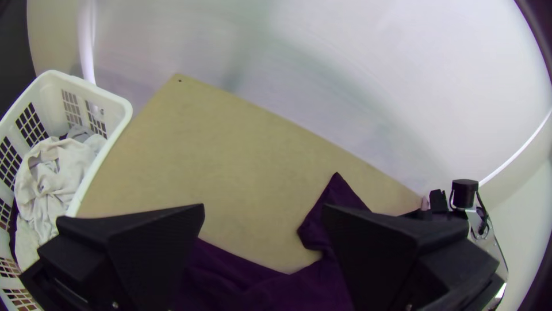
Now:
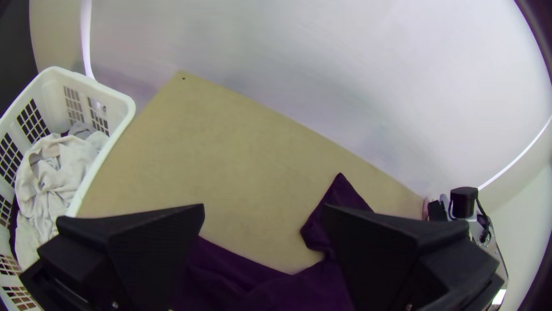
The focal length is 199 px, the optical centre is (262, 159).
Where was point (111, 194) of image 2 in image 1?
[109, 196]
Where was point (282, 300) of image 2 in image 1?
[279, 299]
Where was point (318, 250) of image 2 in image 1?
[316, 249]
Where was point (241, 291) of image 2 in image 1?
[238, 291]
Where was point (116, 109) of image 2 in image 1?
[113, 112]
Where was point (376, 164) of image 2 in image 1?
[374, 163]
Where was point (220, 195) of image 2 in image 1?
[217, 196]
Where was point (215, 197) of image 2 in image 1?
[212, 198]
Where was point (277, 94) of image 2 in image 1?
[273, 94]
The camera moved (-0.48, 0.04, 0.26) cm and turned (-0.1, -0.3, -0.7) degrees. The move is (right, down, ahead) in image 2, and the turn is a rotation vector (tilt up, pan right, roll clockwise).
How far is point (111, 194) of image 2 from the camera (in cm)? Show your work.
Match in image 1: (109, 196)
Lens distortion: too large to triangulate
Depth ≈ 22.9 cm
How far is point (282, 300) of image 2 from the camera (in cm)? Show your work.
Match in image 1: (279, 299)
Lens distortion: too large to triangulate
Depth ≈ 24.7 cm
